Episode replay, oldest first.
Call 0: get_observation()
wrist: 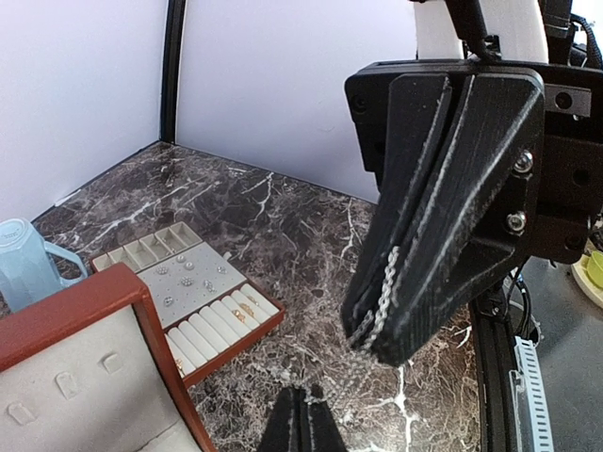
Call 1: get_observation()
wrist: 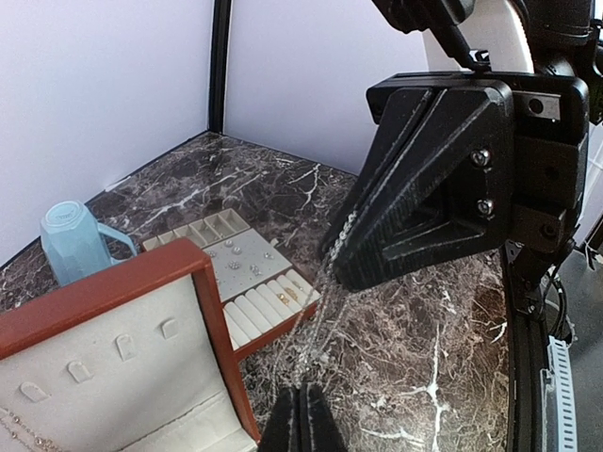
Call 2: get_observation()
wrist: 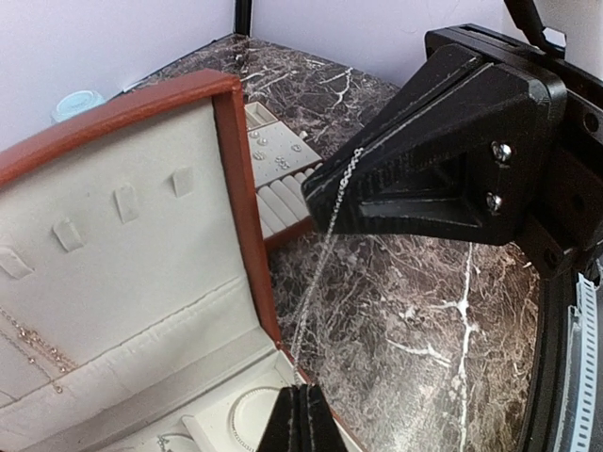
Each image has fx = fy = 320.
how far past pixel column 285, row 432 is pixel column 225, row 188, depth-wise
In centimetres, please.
7.9 cm
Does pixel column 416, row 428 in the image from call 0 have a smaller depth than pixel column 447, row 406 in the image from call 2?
no
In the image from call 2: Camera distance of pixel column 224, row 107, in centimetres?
11.0 cm
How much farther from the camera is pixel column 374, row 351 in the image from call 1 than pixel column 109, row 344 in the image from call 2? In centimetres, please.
20.6 cm
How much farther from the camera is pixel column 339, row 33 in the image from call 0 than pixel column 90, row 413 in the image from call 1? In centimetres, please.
42.4 cm
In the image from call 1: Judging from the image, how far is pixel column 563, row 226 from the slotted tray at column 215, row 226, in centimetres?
42.2 cm
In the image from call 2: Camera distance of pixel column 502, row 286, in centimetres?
32.6 cm
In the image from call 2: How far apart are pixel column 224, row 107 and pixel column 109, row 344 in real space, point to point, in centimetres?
13.4 cm
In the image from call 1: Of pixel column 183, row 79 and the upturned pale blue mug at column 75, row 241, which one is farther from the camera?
pixel column 183, row 79
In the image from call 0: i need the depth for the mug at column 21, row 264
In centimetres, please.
24.7 cm
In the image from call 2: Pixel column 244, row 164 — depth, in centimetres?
12.1 cm
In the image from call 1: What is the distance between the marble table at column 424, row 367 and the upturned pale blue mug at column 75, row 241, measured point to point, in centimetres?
42.1 cm
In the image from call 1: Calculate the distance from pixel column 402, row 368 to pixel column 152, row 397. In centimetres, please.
28.2 cm
